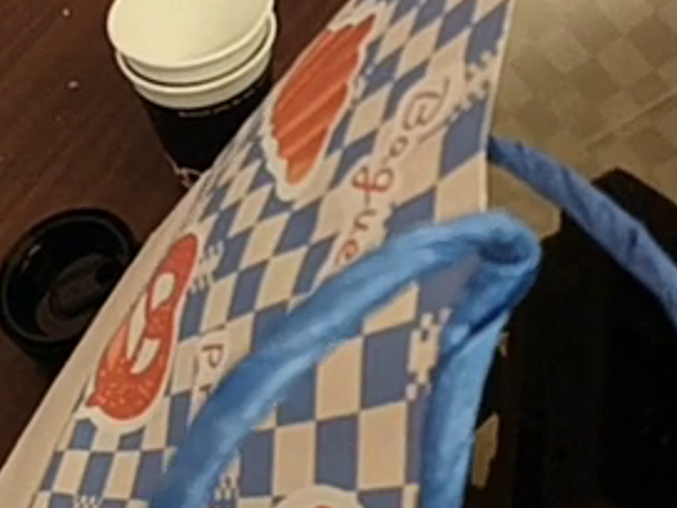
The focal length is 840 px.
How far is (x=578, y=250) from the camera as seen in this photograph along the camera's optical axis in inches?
5.74

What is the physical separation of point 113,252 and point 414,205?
14.22 inches

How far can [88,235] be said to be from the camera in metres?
0.47

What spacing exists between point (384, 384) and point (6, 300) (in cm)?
37.7

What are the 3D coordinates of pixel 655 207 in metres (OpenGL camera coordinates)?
(0.061, 0.009, -0.152)

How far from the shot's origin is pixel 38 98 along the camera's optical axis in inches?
22.34

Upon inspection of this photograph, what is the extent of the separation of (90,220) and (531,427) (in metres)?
0.37

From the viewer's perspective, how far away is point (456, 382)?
11.0 centimetres

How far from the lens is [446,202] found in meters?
0.12

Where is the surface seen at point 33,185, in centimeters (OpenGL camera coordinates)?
(-19.9, 4.3, -52.1)

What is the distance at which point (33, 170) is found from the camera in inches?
20.84

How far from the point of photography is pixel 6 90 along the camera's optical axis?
57.5cm

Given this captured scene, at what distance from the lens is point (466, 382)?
0.11 metres

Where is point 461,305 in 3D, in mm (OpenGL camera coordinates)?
(17, -7, -115)

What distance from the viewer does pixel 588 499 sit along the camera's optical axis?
120mm

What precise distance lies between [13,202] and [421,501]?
471 mm

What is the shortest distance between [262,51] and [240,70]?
0.02 m
